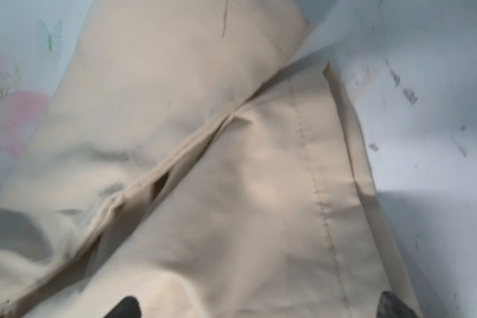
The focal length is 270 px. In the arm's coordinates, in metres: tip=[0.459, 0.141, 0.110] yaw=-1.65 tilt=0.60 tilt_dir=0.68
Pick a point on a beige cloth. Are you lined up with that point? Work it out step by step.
Beige cloth: pixel (261, 245)
Spot straight below the gripper: (303, 235)
Offset right in the image: about -0.023 m
Offset up in the image: about -0.006 m
Image right, in the arm's axes = (cos(yaw), sin(yaw)) = (cos(-1.65), sin(-1.65)) = (-0.079, -0.997)
Image up, in the arm's axes = (-sin(yaw), cos(yaw)) = (0.997, -0.079)
Move = offset right * image right + offset up * image up = -0.023 * (-0.079, -0.997) + (-0.006) * (0.997, -0.079) = (-0.004, 0.023) m
Goal = tip + move = (0.459, 0.141) + (-0.004, 0.023) = (0.455, 0.164) m
Distance to move = sqrt((-0.004)^2 + 0.023^2) = 0.023 m
Lined up (within 0.02 m)? 0.023 >= 0.02, so no
